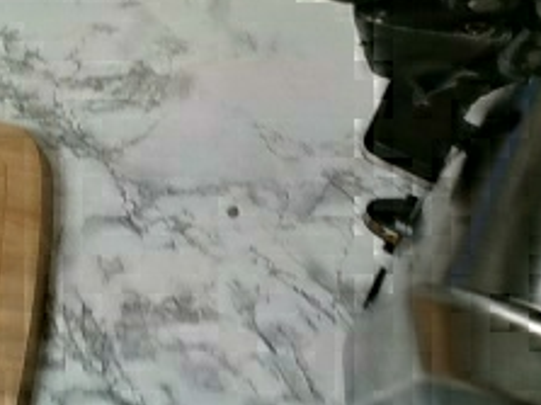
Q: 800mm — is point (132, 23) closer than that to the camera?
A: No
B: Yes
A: B
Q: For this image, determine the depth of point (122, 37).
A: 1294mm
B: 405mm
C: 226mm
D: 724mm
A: B
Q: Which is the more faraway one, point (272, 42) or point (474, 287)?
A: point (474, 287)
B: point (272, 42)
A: B
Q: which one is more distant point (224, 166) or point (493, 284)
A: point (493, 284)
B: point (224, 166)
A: B
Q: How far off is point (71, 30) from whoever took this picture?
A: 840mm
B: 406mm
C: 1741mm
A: B
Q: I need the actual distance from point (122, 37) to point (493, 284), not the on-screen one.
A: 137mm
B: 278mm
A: B
